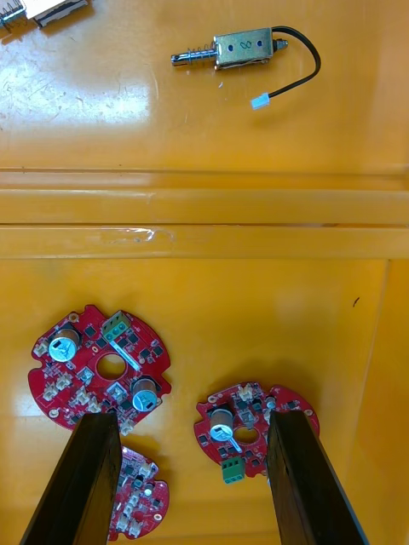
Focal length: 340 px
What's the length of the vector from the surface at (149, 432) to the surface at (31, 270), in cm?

~14.8 cm

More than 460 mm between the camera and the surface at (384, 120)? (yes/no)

No.

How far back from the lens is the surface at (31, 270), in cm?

It's roughly 21.1 cm from the lens.

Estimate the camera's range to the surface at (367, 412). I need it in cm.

The surface at (367, 412) sits about 25.1 cm away.

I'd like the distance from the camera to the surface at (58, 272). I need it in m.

The depth is 0.212 m.

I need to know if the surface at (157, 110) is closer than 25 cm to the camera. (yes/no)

Yes.

